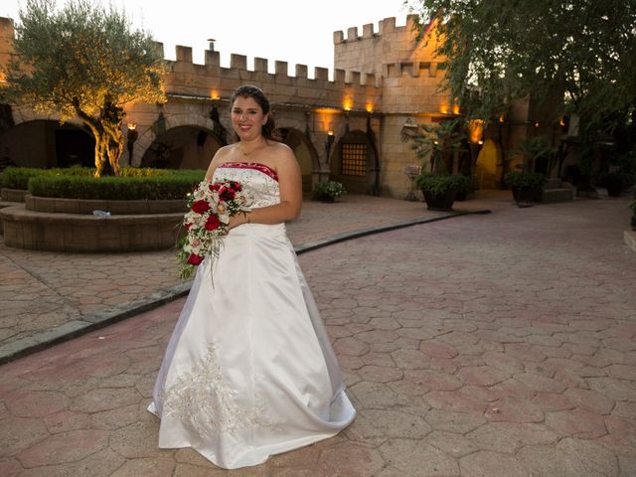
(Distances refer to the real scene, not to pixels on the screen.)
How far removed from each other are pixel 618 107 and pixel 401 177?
420 inches

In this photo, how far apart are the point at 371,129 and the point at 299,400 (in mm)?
19525

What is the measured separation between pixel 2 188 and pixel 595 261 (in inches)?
528

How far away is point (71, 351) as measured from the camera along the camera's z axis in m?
4.50

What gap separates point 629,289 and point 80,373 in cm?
711

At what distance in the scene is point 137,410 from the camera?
3.44 metres

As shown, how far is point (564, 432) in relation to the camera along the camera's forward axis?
128 inches

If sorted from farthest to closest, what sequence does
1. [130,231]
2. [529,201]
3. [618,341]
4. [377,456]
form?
[529,201] > [130,231] > [618,341] > [377,456]

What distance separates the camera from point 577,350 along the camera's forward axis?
4.68 metres

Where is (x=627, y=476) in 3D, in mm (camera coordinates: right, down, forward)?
(1799, 1383, 2812)

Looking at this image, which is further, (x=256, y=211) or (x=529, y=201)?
(x=529, y=201)

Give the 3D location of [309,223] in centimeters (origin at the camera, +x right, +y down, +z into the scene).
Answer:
(-23, -42, 1320)

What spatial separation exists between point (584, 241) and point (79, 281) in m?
10.4

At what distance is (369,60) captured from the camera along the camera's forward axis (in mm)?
24328

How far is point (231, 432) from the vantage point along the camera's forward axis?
2.86 meters

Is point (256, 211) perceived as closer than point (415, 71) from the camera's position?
Yes

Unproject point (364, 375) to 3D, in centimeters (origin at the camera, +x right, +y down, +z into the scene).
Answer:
(39, 115, 409)

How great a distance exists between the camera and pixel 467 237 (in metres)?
11.6

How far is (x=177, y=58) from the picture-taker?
1529 centimetres

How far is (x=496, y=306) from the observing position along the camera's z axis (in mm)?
6066

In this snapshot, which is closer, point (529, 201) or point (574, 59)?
point (574, 59)

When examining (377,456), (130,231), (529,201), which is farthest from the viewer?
(529,201)

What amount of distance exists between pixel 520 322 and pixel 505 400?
201 centimetres
